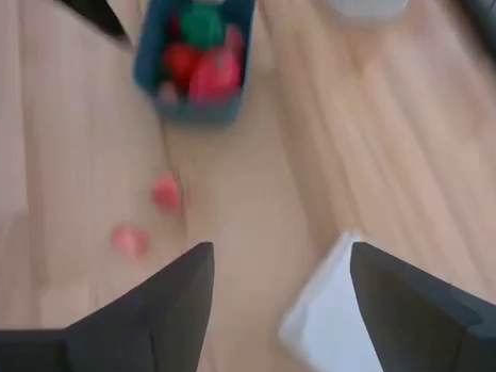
### Measure the width of the red tomato seen at column 216, row 79 from the image.
roughly 46 mm

